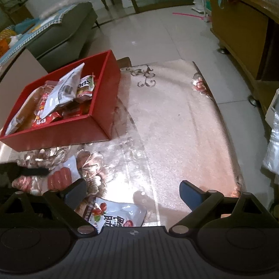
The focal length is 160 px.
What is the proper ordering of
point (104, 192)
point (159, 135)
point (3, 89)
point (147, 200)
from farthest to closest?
point (3, 89)
point (159, 135)
point (104, 192)
point (147, 200)

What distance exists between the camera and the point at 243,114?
49.3 centimetres

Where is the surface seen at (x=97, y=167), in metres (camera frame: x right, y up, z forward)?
(-0.065, -0.044, 0.242)

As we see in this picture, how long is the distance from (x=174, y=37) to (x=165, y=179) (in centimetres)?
96.4

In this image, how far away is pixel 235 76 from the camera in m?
0.58

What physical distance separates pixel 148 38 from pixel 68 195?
3.579 feet

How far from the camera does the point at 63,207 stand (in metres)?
0.07

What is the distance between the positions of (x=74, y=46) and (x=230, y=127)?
87.9 cm

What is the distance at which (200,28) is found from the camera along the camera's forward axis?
2.799 ft

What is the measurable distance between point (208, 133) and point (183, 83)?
0.12 m

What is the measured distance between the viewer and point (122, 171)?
228 millimetres

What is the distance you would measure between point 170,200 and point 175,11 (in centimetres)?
158.0

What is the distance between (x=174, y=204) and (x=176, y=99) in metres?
0.17

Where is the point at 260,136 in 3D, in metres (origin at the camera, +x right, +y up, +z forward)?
(0.415, 0.013, 0.436)

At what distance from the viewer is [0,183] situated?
0.15 metres

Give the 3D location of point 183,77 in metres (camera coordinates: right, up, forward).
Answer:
(0.085, 0.120, 0.287)

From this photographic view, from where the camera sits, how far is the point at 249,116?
48.2 cm

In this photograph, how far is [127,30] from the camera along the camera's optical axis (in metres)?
1.08

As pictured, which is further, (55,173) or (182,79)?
(182,79)

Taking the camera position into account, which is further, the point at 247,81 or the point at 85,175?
the point at 247,81

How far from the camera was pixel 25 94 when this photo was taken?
1.157 ft

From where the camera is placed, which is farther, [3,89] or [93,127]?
[3,89]

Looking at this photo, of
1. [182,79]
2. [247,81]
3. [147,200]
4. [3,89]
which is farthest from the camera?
[247,81]
